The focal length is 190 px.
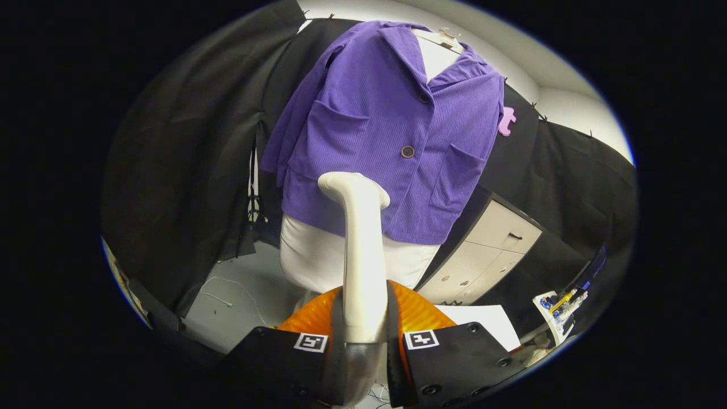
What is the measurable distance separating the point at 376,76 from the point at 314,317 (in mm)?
383

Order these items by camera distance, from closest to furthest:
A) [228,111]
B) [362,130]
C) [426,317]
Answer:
[426,317]
[362,130]
[228,111]

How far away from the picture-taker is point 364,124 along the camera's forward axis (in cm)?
28.2

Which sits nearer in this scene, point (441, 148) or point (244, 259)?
point (441, 148)

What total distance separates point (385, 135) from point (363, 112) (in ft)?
0.204

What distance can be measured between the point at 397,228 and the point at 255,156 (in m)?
0.995

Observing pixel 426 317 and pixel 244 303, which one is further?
pixel 244 303

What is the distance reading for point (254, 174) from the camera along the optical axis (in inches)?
38.49

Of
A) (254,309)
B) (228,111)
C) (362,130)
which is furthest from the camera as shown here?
(254,309)

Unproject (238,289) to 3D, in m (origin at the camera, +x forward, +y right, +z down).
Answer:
(0.891, -0.842, 0.577)

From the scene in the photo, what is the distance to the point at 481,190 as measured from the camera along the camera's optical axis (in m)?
0.475

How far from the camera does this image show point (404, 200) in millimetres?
342

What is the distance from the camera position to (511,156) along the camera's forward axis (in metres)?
1.047

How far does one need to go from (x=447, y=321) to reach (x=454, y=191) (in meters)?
0.334

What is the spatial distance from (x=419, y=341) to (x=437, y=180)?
331 mm

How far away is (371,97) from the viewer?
0.869ft

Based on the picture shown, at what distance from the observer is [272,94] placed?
71.3cm

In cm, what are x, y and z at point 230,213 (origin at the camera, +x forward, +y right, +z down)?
(91.2, -83.2, 1.2)

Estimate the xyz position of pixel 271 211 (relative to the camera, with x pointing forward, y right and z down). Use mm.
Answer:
(1127, -639, -4)

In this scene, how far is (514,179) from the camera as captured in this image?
1.149m

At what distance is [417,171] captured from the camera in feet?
1.064

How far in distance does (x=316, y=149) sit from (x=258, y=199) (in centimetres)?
98.6
